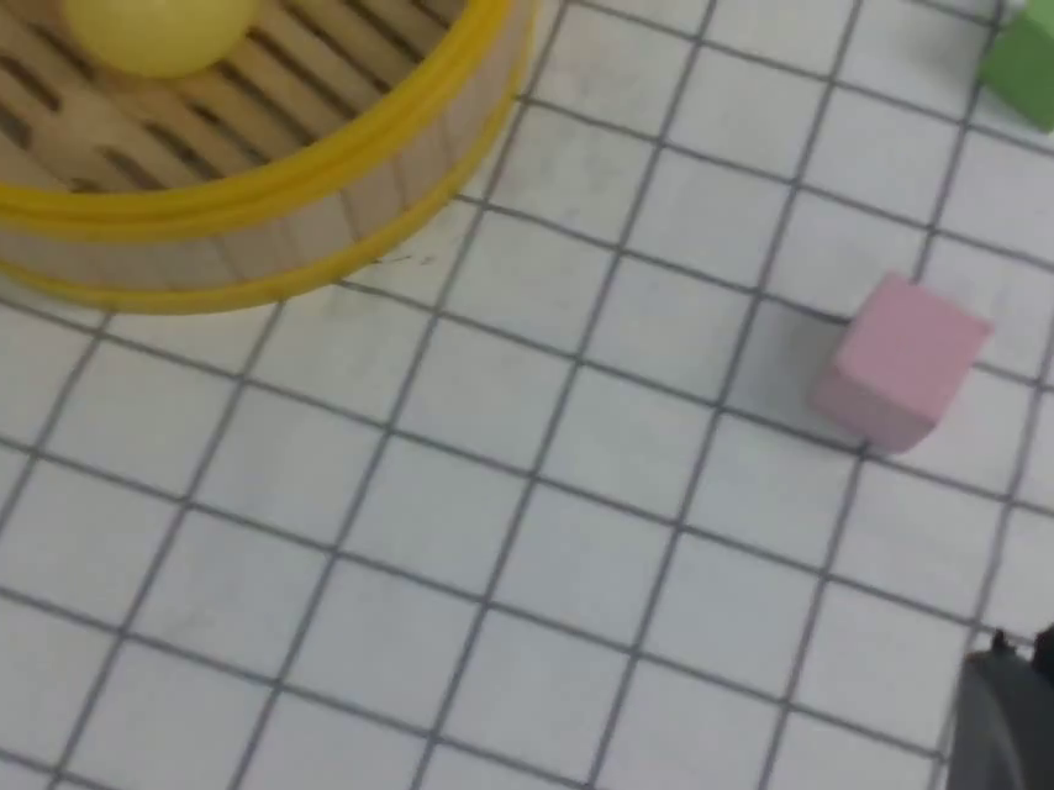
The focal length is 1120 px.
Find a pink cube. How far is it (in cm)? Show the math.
Location: (897, 368)
Edge pixels: (861, 433), (937, 298)
Size in the image = √((937 − 861)² + (433 − 298)²) = 155 px
Real size ≈ 4.6 cm
Distance from the camera = focal length × real size / size in the image = 1120 × 4.6 / 155 = 33.2 cm
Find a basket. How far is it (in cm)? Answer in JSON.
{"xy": [195, 193], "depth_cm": 29.4}
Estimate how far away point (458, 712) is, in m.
0.325
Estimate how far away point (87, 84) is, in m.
0.342
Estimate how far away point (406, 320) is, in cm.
35.5
